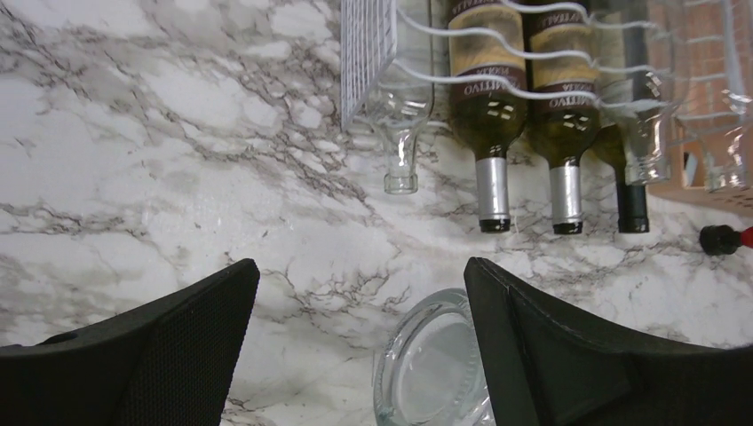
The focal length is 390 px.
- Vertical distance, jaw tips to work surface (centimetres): 20.7
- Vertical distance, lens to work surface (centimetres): 35.2
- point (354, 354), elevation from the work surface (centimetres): 0.0
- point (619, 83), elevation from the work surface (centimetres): 10.6
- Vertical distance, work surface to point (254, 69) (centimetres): 0.0
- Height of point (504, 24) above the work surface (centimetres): 8.1
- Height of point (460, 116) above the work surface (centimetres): 4.8
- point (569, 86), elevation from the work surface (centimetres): 7.8
